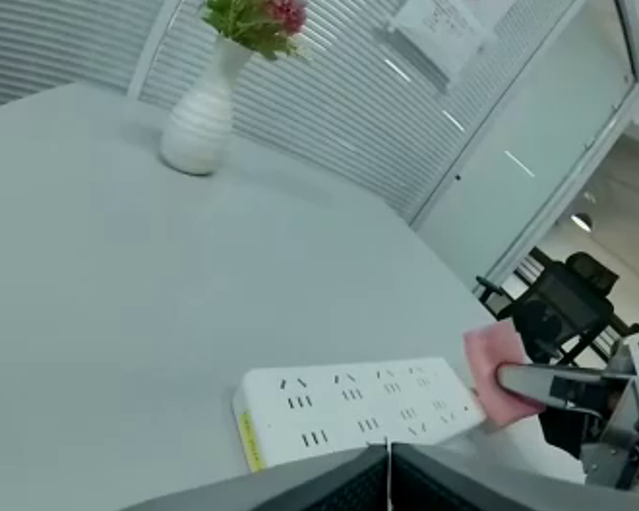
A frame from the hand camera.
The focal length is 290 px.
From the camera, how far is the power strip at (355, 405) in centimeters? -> 18
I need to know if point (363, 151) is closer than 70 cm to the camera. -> No
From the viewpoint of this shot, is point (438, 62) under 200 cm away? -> Yes
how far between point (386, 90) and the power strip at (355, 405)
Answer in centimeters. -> 101
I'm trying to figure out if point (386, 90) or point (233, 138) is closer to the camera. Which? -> point (233, 138)
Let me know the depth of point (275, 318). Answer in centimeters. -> 28
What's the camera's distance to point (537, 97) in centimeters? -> 114
